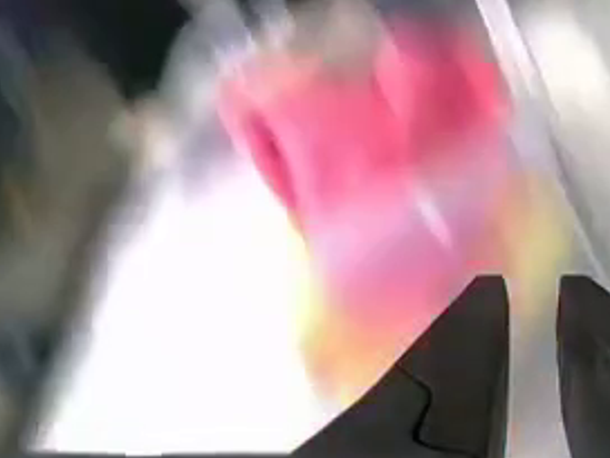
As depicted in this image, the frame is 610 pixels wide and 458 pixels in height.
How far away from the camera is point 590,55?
0.487 meters

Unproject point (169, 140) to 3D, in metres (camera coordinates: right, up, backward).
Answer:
(-0.151, 0.104, -0.893)

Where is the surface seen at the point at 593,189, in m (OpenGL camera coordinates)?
(0.166, 0.022, -0.398)

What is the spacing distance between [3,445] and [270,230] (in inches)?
10.06

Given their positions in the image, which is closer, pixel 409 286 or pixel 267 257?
pixel 409 286

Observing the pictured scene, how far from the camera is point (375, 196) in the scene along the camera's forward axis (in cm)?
31.7

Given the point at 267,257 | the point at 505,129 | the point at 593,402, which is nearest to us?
the point at 593,402

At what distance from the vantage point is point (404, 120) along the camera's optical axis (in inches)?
12.26

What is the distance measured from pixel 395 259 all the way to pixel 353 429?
10.22 inches

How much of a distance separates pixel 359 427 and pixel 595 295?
0.143 ft

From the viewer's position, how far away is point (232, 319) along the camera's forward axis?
1.818ft

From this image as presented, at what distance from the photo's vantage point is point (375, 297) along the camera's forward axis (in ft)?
1.075

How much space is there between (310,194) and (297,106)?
1.56 inches

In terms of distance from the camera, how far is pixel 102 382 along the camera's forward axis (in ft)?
2.013

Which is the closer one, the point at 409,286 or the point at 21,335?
the point at 409,286

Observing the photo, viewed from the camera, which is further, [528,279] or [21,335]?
[21,335]

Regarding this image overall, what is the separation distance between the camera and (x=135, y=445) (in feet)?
1.731

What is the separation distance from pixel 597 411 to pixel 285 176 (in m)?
0.265

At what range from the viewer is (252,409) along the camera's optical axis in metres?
0.471

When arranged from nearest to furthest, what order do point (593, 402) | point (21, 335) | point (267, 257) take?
point (593, 402), point (267, 257), point (21, 335)

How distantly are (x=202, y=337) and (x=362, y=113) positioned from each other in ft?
0.959

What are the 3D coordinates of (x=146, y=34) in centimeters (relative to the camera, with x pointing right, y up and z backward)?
(-70.1, 89.5, -352.5)

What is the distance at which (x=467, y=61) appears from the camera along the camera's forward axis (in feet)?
1.003
